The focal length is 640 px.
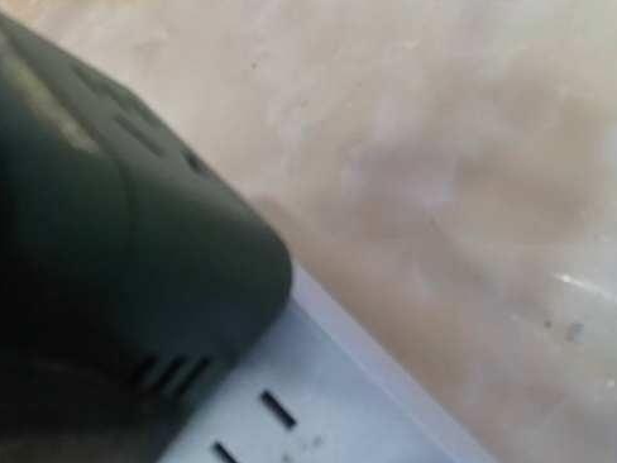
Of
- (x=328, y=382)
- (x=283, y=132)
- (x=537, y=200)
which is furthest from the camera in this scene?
(x=283, y=132)

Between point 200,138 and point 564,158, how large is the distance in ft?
0.285

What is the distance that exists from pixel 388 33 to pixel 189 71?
2.14 inches

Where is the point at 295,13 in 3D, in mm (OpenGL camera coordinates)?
(-3, 54, -155)

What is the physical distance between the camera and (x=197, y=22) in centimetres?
16.8

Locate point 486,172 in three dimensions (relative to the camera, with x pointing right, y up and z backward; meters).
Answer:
(0.036, 0.012, -0.129)

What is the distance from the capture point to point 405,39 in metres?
0.142

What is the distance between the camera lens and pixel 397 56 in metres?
0.142

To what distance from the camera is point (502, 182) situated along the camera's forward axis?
0.128 meters

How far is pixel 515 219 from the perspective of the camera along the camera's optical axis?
125mm

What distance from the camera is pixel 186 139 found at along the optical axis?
0.161 meters

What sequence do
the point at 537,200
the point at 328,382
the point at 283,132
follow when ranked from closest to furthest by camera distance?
the point at 328,382 → the point at 537,200 → the point at 283,132

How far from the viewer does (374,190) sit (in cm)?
13.9

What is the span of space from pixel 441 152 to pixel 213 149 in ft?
0.187

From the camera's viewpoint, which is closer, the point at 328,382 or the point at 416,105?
the point at 328,382

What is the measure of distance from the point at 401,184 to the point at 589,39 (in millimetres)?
50

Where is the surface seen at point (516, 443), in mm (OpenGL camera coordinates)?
(40, -41, -117)

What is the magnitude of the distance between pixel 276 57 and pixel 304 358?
0.083m

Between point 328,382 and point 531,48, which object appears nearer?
point 328,382

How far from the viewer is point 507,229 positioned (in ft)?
0.413

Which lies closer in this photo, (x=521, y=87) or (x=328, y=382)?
(x=328, y=382)

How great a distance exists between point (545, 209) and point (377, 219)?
0.035 metres

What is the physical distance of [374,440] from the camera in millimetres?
97
